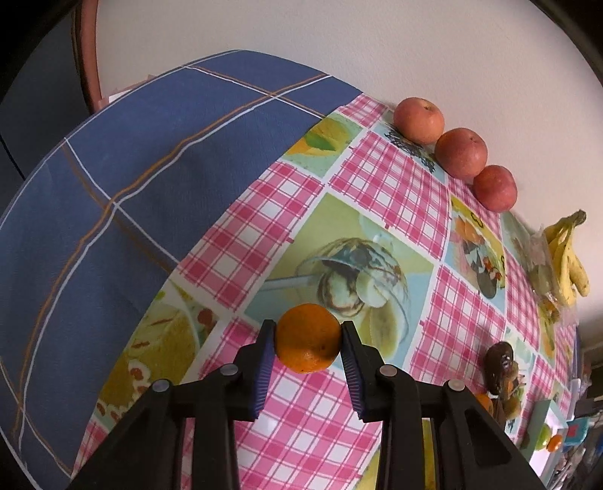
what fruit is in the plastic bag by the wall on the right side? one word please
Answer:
bananas
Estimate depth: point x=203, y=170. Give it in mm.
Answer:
It's roughly 164 millimetres from the lens.
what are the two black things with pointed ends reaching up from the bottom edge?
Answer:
gripper fingers
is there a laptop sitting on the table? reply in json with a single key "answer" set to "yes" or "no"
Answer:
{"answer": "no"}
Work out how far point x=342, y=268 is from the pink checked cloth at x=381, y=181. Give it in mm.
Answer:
About 103 millimetres, straight-line.
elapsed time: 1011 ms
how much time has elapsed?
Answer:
1011 ms
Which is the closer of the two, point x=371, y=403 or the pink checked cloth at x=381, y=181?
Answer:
The closer one is point x=371, y=403.
